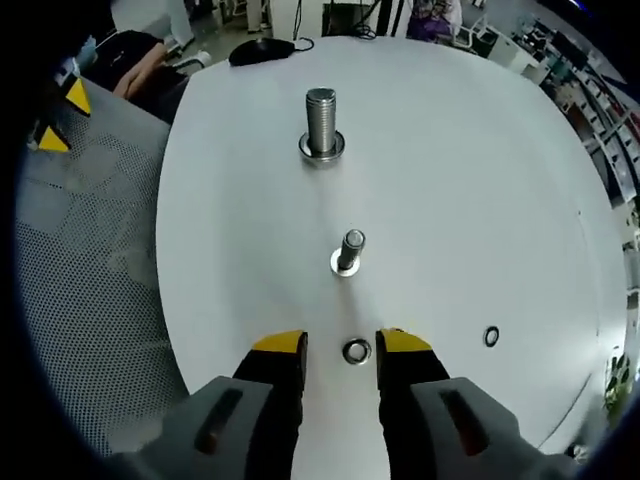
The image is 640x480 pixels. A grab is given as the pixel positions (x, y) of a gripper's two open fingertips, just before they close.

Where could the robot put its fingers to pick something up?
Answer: [[293, 128], [350, 126]]

